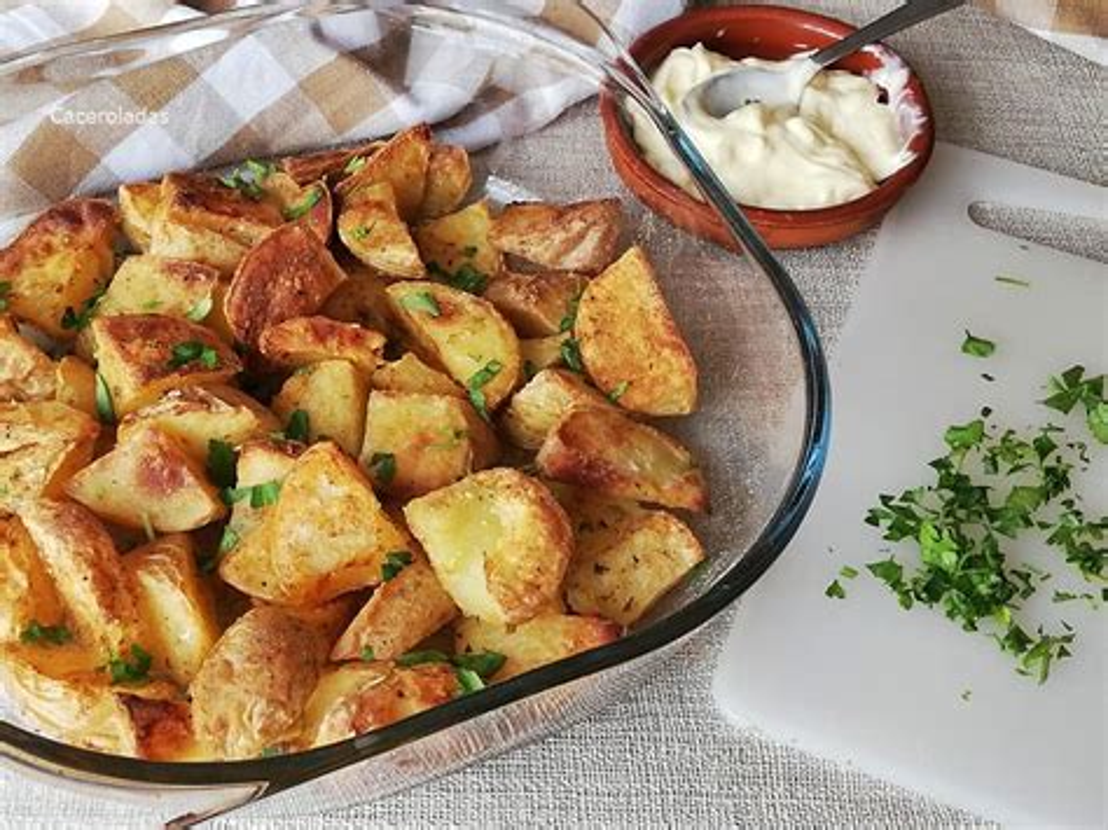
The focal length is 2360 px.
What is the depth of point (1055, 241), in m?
0.78
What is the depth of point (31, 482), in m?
0.61
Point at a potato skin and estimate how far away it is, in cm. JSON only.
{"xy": [622, 459], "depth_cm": 62.5}
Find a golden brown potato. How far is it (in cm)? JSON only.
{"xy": [316, 536], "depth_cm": 59.8}
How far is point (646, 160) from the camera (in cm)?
72.5
